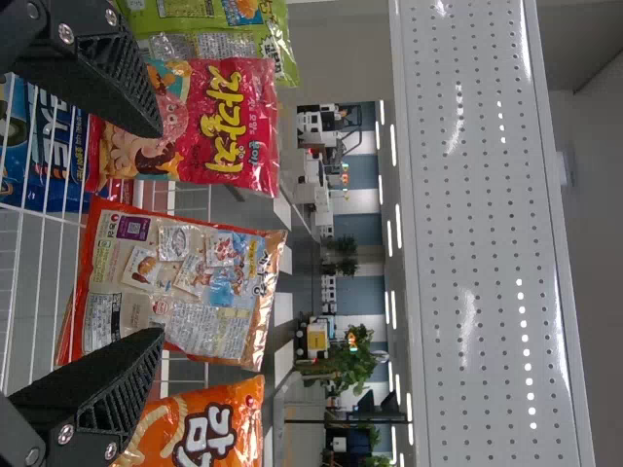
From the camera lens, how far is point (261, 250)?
1.456ft

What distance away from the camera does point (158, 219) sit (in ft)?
1.31

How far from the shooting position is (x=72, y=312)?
0.38 m

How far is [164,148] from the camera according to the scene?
41.6cm

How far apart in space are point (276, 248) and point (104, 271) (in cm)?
18.1

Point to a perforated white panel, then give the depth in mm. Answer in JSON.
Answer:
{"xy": [486, 233], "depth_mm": 460}

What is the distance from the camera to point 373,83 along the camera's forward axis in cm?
219.8

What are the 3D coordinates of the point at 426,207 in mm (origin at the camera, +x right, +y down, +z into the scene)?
(135, -29, 468)

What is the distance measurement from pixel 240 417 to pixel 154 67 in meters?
0.39

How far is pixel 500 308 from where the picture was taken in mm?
445

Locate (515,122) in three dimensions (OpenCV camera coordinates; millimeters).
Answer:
(251, -138, 479)

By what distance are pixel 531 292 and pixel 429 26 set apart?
36.4 centimetres

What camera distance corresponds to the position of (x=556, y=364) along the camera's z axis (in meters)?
0.43

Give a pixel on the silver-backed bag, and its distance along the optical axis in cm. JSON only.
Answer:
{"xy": [180, 283], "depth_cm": 40.2}

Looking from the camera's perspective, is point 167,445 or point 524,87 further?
point 524,87

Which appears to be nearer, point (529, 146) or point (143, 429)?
point (143, 429)

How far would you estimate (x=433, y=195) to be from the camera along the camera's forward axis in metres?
0.47

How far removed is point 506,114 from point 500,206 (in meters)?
0.12
